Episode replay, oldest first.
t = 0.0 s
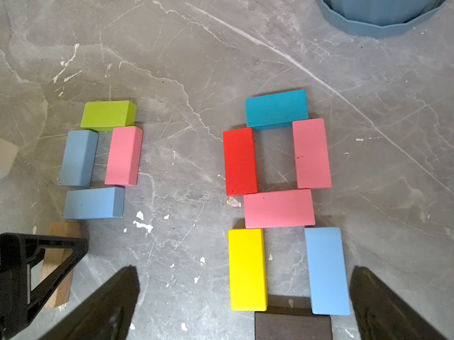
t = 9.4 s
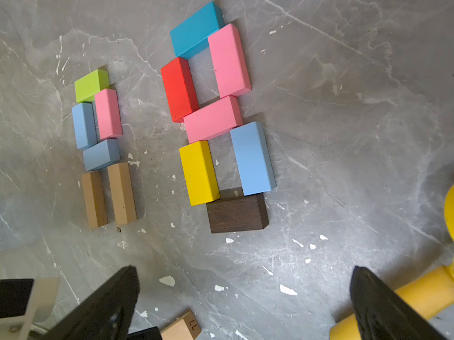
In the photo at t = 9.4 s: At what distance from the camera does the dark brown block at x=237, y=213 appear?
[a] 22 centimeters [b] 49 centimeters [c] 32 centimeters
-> [a] 22 centimeters
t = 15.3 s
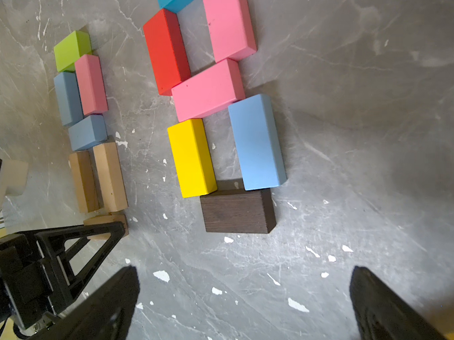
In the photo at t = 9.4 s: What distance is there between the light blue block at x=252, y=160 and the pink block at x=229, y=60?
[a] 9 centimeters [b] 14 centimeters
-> [a] 9 centimeters
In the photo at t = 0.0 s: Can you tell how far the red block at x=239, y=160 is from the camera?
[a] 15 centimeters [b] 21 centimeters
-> [b] 21 centimeters
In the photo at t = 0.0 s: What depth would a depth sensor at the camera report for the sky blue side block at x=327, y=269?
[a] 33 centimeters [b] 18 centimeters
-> [b] 18 centimeters
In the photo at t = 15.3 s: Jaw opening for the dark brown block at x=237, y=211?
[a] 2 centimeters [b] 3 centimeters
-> [b] 3 centimeters
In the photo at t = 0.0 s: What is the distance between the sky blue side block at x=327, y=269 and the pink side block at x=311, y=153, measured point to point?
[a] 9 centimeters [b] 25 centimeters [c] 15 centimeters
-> [a] 9 centimeters
